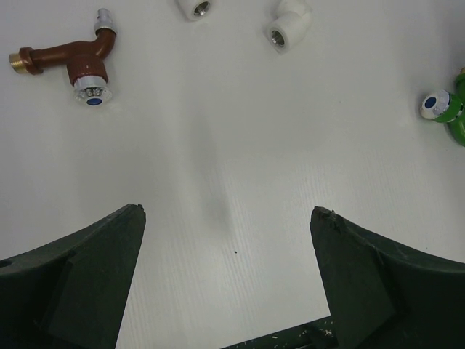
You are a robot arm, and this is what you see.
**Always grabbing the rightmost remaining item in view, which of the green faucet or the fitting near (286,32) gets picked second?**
the fitting

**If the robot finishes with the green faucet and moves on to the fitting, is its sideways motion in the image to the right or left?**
left

